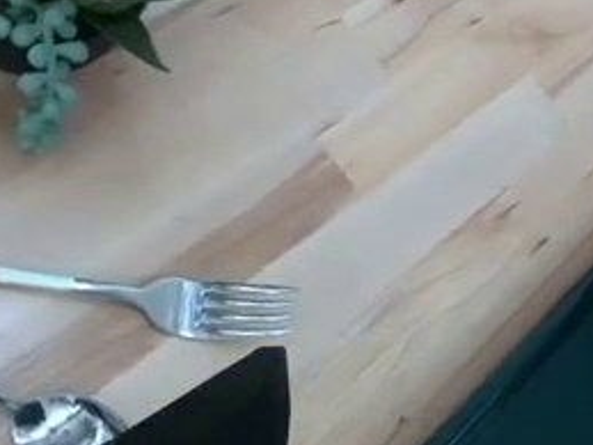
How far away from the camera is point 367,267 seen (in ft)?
1.208

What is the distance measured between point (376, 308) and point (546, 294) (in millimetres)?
102

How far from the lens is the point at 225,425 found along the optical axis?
8.0 cm

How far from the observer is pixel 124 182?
34.8cm

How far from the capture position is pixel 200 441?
75 mm

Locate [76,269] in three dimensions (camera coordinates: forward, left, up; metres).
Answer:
(0.328, 0.091, -0.020)

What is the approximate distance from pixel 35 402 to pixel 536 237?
0.870ft

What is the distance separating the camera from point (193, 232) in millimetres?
349

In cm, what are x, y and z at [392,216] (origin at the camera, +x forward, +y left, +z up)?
(38.3, -5.1, 0.3)

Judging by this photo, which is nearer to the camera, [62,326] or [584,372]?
[62,326]

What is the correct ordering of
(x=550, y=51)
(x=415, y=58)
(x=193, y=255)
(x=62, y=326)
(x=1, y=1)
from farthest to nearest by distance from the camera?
(x=550, y=51) > (x=415, y=58) > (x=193, y=255) > (x=62, y=326) > (x=1, y=1)

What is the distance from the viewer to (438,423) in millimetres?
350

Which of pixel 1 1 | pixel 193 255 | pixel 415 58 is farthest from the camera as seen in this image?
pixel 415 58

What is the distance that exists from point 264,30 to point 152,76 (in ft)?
0.218

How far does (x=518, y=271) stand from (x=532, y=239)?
0.90 inches

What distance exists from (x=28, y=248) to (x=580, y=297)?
270 millimetres

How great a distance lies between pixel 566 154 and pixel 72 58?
0.928 feet

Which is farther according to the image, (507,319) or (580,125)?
(580,125)

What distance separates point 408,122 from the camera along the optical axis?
0.406m

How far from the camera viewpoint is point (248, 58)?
1.276 ft

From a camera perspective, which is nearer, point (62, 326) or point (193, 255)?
point (62, 326)

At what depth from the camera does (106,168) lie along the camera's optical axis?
0.348 metres

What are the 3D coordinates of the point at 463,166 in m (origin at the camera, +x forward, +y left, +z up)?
(0.406, -0.094, 0.031)
